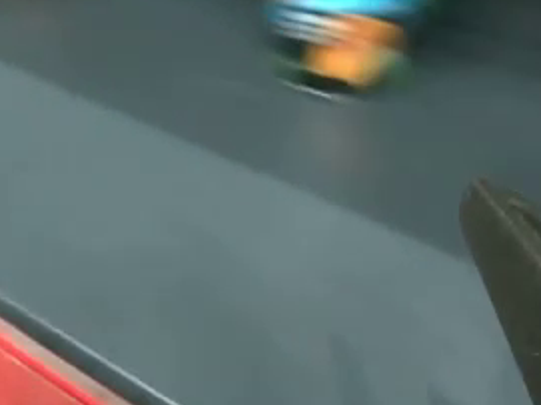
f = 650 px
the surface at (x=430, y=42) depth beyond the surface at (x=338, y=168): 0.083m
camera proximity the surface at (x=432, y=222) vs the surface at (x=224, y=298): The surface at (x=224, y=298)
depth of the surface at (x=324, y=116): 0.318m
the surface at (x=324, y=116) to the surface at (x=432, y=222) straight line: 0.078m
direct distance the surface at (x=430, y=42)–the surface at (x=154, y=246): 0.208m
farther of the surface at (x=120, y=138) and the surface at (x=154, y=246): The surface at (x=120, y=138)
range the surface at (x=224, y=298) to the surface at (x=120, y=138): 0.100m
